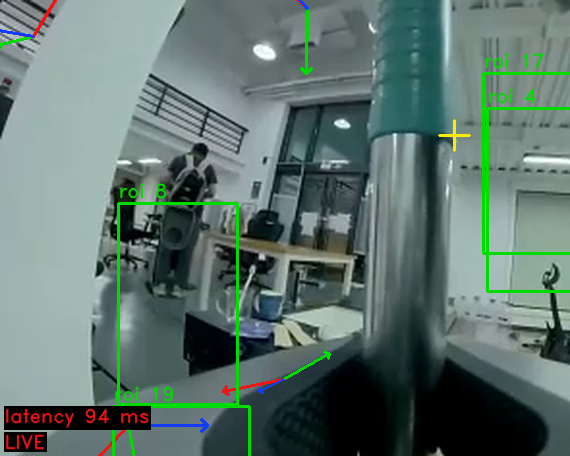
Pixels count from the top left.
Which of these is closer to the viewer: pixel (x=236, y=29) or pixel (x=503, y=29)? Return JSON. {"value": "pixel (x=503, y=29)"}
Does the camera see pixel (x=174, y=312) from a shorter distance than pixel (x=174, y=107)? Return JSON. {"value": true}
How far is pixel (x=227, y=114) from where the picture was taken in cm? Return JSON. {"value_cm": 773}
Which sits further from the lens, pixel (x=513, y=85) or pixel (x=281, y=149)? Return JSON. {"value": "pixel (x=281, y=149)"}
